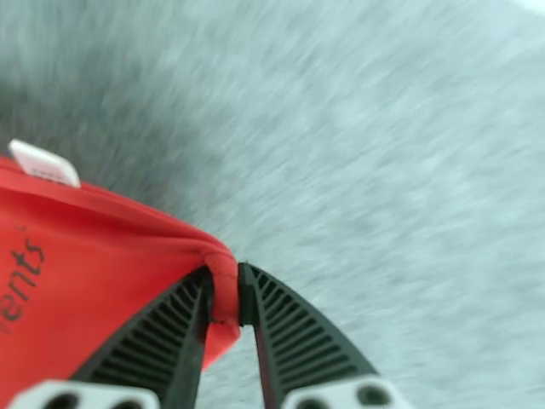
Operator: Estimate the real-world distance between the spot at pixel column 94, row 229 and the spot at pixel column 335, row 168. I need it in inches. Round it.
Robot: 6 inches
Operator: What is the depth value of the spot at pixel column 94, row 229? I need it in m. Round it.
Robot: Looks like 0.15 meters.
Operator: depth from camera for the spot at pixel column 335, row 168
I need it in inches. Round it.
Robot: The camera is 9 inches from the spot at pixel column 335, row 168.
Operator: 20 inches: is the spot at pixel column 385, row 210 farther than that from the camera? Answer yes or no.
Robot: no
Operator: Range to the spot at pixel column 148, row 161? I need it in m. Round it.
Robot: 0.24 meters.
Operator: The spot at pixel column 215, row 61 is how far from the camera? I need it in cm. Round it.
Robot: 25 centimeters.
